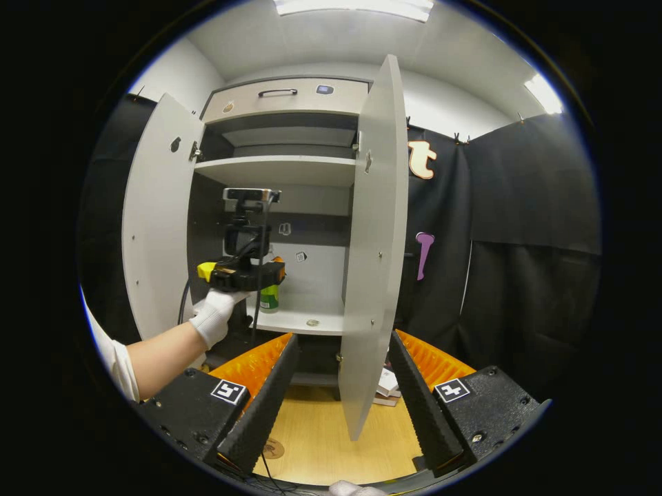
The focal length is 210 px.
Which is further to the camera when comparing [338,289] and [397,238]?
[338,289]

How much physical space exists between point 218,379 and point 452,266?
1.166 m

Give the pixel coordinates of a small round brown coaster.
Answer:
[272, 449]

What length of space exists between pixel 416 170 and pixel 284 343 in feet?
3.636

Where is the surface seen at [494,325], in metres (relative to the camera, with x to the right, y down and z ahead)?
(0.827, 0.421, 0.715)

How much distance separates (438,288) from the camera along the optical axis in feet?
3.266

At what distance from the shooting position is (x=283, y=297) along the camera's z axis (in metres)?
0.741

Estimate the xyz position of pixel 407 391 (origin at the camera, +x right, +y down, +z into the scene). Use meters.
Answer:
(0.042, 0.088, 0.080)

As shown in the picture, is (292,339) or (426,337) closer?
(292,339)

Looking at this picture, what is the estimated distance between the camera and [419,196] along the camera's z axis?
0.977 metres

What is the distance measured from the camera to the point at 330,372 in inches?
22.32

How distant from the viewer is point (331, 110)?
442mm

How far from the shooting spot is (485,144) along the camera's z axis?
2.480 feet

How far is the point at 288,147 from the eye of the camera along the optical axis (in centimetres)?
68.4

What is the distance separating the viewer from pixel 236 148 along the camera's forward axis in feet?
2.200

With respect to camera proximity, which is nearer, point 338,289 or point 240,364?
point 240,364

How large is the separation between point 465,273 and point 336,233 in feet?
2.657

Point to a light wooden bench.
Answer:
(324, 434)

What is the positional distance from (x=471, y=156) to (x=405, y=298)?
3.476 feet
